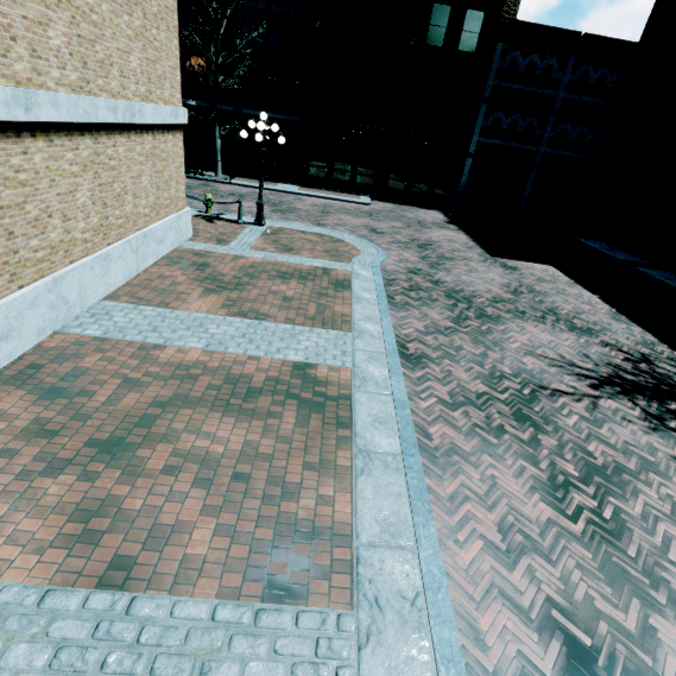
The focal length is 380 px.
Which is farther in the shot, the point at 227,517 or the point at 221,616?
the point at 227,517

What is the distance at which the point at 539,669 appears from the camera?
10.9 feet

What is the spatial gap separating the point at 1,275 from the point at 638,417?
1039cm

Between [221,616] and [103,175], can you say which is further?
[103,175]

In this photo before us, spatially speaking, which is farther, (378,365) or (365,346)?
(365,346)

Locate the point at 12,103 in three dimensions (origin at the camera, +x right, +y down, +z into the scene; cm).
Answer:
(-426, -309, 498)

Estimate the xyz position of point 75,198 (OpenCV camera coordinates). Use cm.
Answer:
(-452, -242, 660)

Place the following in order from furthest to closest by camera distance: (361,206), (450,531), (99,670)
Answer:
(361,206)
(450,531)
(99,670)

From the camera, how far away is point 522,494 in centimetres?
489

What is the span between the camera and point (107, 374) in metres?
5.70

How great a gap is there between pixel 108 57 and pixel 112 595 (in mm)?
8399

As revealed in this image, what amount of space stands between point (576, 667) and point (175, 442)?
4573mm

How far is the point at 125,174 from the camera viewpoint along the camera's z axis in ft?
26.1

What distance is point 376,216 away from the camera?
62.3ft

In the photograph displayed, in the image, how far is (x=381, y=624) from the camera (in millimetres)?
3339

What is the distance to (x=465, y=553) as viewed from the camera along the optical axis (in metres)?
4.13

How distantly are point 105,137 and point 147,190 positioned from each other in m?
1.88

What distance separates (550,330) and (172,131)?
11.0m

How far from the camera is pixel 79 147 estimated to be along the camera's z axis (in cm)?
648

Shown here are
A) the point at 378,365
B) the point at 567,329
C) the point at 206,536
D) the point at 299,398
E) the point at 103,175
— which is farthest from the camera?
the point at 567,329

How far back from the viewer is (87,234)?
7.06 m

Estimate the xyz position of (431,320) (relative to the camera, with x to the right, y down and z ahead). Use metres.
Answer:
(2.28, -0.46, 9.11)

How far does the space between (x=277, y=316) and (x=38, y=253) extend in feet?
13.2
